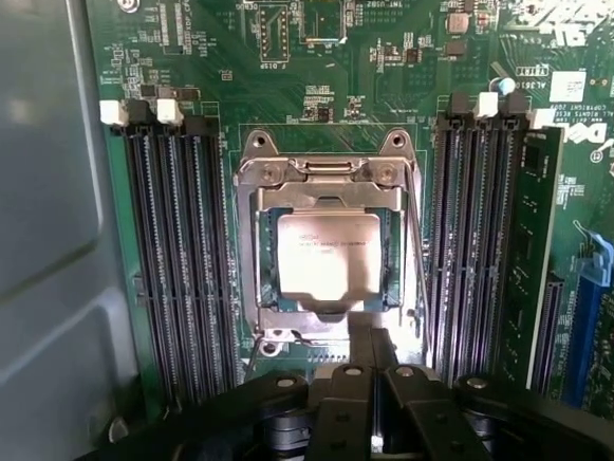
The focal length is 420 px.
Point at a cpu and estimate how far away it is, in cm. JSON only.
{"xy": [327, 255], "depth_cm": 17.3}
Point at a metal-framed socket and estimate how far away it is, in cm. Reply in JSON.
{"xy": [254, 178], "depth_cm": 16.7}
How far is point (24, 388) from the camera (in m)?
0.129
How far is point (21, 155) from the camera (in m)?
0.127
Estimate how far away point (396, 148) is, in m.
0.168
